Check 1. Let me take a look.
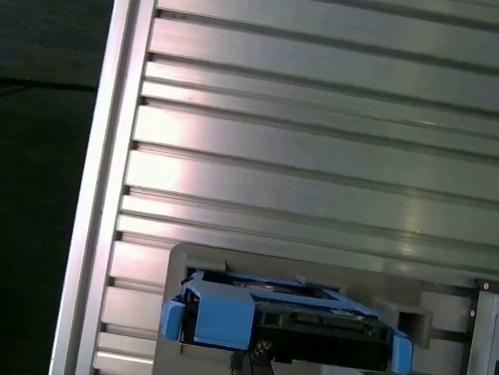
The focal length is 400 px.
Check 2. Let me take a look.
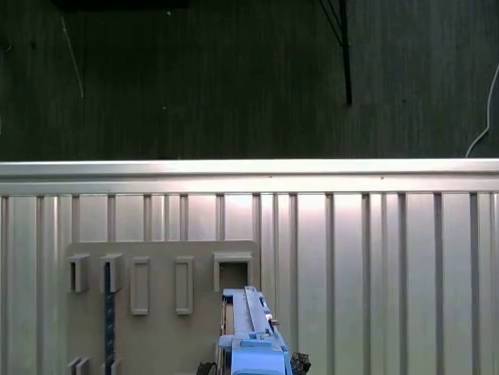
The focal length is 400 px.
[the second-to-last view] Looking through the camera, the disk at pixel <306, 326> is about 18.7 centimeters away.
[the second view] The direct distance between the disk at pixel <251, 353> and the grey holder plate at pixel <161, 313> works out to 30.2 centimeters.
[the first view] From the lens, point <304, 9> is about 35.9 centimeters away.
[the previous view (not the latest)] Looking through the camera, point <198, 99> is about 34.7 centimeters away.
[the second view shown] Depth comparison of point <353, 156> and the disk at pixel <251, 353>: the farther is point <353, 156>.
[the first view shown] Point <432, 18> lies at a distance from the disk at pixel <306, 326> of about 31.0 centimeters.
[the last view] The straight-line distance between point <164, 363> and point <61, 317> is 12.4 centimeters.
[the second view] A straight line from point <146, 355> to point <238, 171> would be 21.8 centimeters long.
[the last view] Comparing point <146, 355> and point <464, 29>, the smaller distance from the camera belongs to point <146, 355>.
